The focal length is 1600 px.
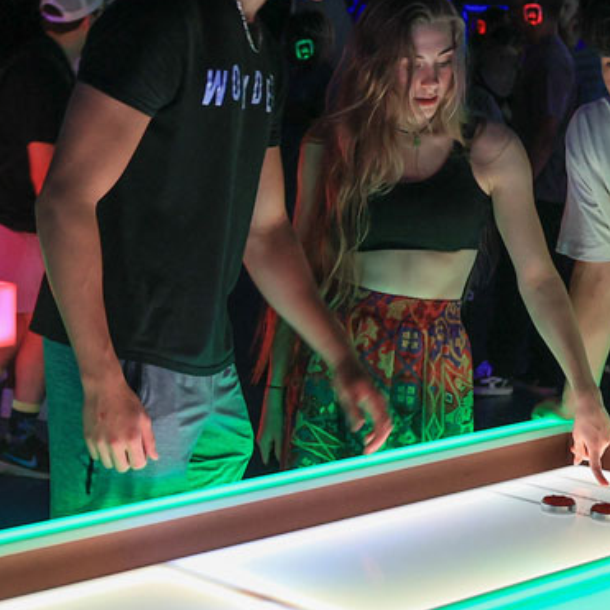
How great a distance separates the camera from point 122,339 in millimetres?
2138

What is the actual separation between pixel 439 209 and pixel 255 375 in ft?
1.45

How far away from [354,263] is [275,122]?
0.54 meters

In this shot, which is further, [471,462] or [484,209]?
[484,209]

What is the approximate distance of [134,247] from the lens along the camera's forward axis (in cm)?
212

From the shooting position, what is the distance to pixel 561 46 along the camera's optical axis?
5713mm

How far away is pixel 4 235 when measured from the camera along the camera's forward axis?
189 inches

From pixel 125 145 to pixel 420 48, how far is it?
857mm

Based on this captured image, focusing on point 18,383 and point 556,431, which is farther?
point 18,383

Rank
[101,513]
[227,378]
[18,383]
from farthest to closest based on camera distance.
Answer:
1. [18,383]
2. [227,378]
3. [101,513]

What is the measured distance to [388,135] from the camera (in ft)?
9.09

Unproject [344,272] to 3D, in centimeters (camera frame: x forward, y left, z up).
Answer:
(282, -7, 6)

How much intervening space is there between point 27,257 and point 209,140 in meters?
2.78

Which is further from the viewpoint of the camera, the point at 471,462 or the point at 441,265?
the point at 441,265

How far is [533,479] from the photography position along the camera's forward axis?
7.75ft

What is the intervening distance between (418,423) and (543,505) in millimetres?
645

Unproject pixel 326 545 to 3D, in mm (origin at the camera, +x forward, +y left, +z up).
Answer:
(1980, -26, -296)

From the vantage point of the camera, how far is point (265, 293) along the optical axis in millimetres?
2511

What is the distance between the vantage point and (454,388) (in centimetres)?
284

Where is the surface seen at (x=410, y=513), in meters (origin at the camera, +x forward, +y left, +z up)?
(2.14, -0.14, -0.28)

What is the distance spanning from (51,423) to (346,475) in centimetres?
43

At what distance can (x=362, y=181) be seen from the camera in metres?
2.77

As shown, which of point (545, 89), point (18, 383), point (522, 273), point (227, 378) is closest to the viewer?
point (227, 378)
